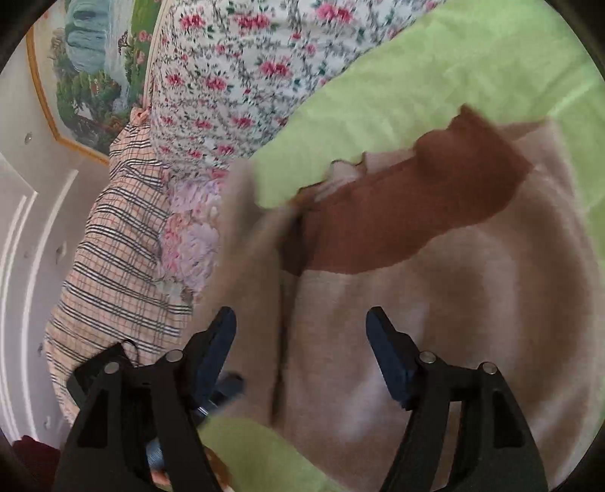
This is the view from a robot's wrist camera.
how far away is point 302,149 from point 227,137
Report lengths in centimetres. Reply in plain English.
Measured point to point, point 227,137 and point 302,149 are 23.9 centimeters apart.

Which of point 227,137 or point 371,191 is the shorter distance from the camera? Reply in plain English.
Of point 227,137 and point 371,191, the lower depth value goes to point 371,191.

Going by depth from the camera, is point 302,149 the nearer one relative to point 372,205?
No

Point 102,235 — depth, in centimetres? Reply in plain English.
Relative to the camera, point 102,235 sits at a depth of 53.3 centimeters.

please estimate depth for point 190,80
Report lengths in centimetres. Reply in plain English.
Point 190,80 lies at roughly 31.5 centimeters from the camera.

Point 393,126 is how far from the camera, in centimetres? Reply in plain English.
From where the picture was taken, point 393,126 is about 20.4 centimeters away.

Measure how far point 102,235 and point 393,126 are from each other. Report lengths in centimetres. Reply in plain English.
The straight-line distance between point 102,235 and point 393,126 is 78.8 centimeters.

